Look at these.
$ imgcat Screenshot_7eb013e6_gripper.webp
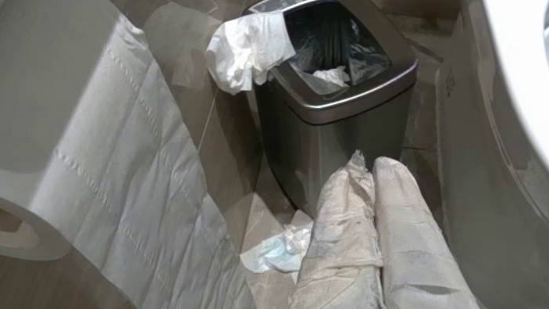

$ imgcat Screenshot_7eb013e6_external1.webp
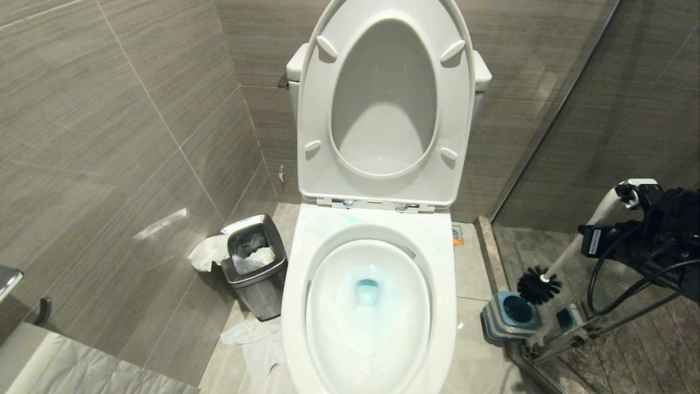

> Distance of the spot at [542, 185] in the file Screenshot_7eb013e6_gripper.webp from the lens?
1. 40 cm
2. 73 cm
1. 40 cm
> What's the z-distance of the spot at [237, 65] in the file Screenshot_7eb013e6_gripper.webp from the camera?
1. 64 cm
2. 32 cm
1. 64 cm
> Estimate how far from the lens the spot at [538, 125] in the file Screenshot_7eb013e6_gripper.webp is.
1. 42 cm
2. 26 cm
1. 42 cm
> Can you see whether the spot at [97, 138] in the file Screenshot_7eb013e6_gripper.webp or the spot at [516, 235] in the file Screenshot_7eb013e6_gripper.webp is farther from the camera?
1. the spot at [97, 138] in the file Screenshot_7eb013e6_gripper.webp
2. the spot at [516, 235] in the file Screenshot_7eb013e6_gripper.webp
2. the spot at [516, 235] in the file Screenshot_7eb013e6_gripper.webp
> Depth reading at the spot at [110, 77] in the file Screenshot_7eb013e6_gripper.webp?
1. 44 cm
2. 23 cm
2. 23 cm
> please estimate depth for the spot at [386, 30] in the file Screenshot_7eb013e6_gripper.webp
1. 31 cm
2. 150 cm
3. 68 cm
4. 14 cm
3. 68 cm
